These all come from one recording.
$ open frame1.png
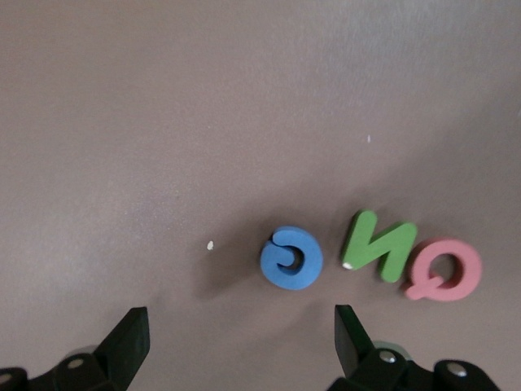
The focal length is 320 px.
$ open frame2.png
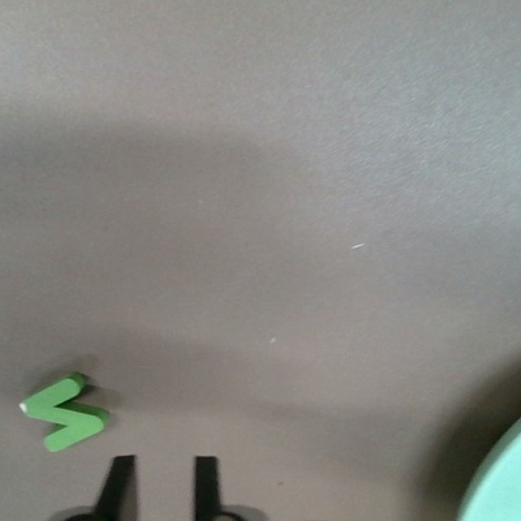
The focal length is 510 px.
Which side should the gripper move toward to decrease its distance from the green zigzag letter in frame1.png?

right

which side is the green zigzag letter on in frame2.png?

left

